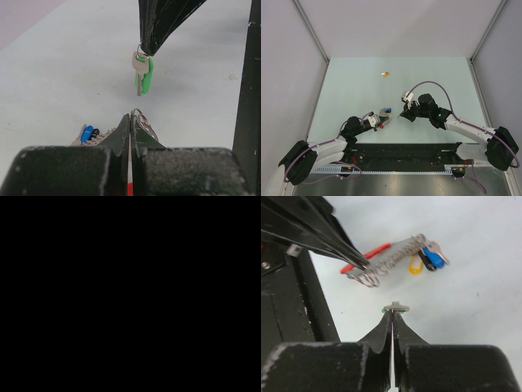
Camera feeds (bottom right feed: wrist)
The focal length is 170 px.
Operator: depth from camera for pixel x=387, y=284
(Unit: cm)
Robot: 29.9 centimeters.
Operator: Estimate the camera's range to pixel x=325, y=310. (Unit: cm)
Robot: 31.6 centimeters.
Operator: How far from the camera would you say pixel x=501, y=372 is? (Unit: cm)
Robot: 3.0 centimeters.
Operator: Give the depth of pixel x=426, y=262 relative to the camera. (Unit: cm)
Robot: 28.5 centimeters.
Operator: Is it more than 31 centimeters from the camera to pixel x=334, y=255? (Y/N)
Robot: N.
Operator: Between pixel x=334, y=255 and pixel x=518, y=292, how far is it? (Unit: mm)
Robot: 282 millimeters.
